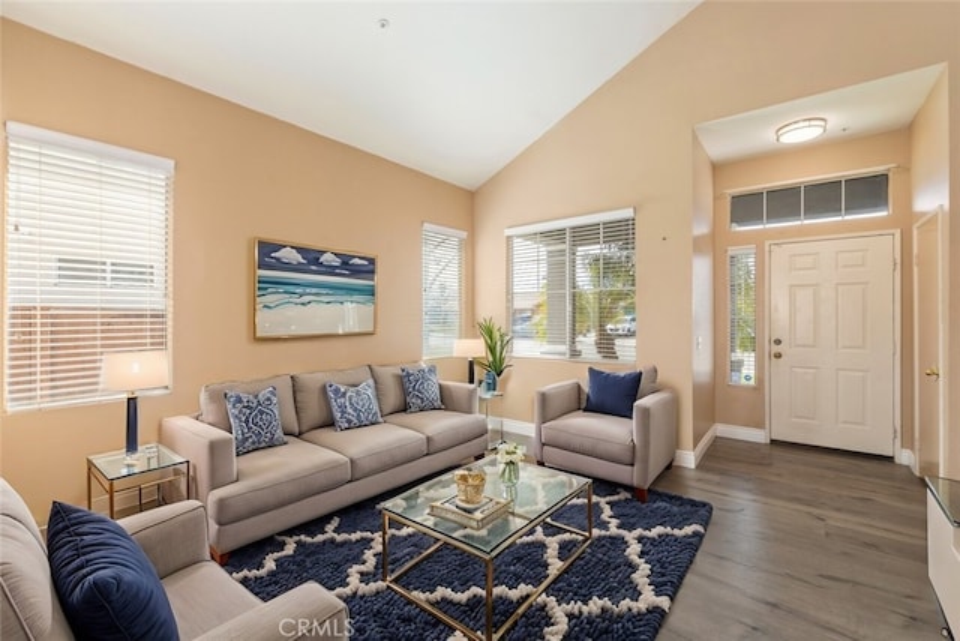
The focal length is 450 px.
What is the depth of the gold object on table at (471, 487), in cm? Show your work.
Endpoints: (470, 470), (470, 506)
Actual size ≈ 17.4 cm
Size in the image = 506 - 470 = 36 px
Depth = focal length × actual size / size in the image = 450 × 17.4 / 36 = 217.5 cm
